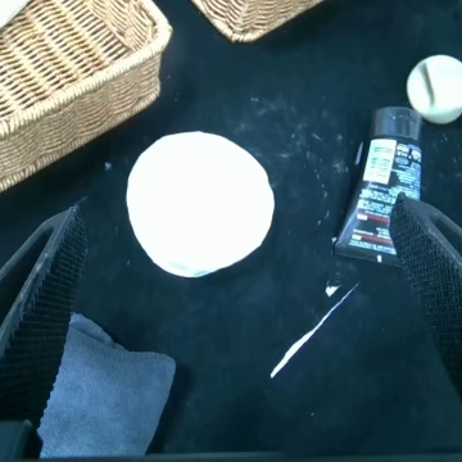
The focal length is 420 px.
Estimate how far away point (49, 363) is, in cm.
9.4
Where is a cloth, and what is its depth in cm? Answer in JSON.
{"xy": [113, 383], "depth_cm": 23.3}
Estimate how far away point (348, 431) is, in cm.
28.9
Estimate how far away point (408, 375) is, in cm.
31.2
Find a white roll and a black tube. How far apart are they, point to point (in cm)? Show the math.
White roll: pixel (199, 193), depth ≈ 29.0 cm
Black tube: pixel (393, 154), depth ≈ 33.4 cm
Gap across the image ≈ 16.0 cm
Depth gap = 33.4 − 29.0 = 4.4 cm
Distance = √(gap across the image² + depth gap²) = √(16.0² + 4.4²) = 16.6 cm
